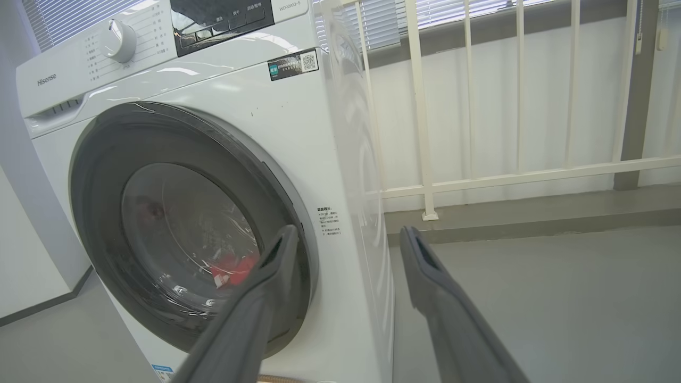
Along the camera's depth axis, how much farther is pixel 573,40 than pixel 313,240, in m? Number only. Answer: 0.54
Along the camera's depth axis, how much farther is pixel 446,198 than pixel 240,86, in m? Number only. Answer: 1.05
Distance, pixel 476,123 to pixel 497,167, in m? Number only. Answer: 0.24
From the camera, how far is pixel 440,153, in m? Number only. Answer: 1.31
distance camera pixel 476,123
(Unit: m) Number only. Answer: 1.23
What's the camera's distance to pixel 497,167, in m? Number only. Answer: 1.27
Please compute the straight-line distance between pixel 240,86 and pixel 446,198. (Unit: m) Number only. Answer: 1.28
